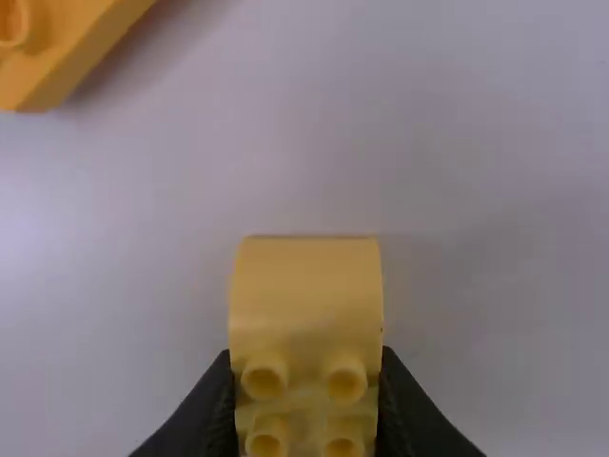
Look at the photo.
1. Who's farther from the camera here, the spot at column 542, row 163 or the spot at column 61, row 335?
spot at column 61, row 335
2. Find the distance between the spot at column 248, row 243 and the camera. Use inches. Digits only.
3.3
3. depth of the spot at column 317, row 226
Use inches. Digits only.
3.5
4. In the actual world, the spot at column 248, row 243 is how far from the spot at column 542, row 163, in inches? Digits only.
2.6
